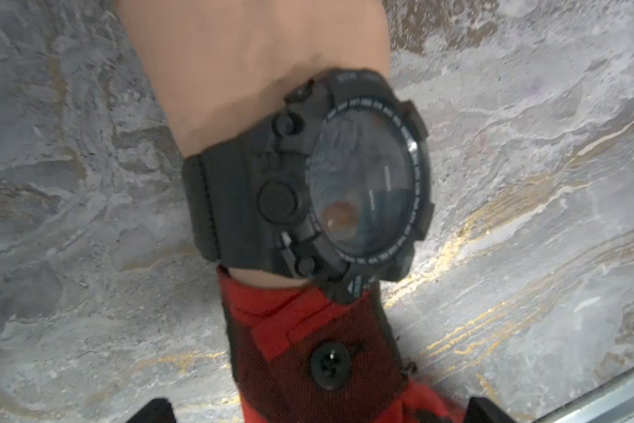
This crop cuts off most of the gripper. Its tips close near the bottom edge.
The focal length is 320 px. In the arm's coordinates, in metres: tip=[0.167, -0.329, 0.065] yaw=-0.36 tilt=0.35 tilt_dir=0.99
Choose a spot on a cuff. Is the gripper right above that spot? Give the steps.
Cuff: at (315, 342)
Where the gripper would land: (320, 418)
Gap right in the picture ≈ -0.001 m
Gap up in the picture ≈ 0.023 m
Picture right, in the arm's axes = (cos(yaw), sin(yaw)) = (cos(-0.36), sin(-0.36)) = (0.936, -0.352)
Picture up, in the arm's axes = (-sin(yaw), cos(yaw)) = (0.352, 0.936)
Move = gap right * picture right + gap up * picture up = -0.001 * (0.936, -0.352) + 0.023 * (0.352, 0.936) = (0.007, 0.022) m
Target = tip + move = (0.167, -0.329) + (0.007, 0.022) = (0.174, -0.307) m
Distance to move = sqrt(0.007^2 + 0.022^2) = 0.023 m
Lined up (within 0.02 m)? 0.023 >= 0.02, so no
